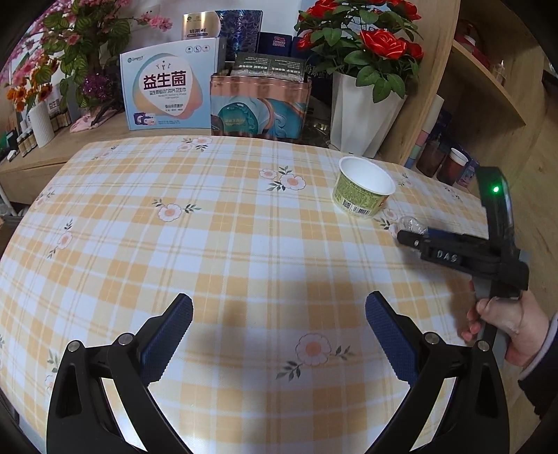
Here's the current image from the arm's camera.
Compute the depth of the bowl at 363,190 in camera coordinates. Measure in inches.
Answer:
Close to 9.5 in.
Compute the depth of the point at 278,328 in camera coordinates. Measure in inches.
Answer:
Close to 6.8 in.
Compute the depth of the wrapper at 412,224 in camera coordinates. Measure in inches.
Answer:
Close to 10.5 in.
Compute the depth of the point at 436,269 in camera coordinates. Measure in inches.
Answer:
Close to 9.5 in.
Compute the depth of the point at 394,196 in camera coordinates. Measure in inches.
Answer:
Close to 13.4 in.
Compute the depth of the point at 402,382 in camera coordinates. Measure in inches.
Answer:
Close to 5.6 in.
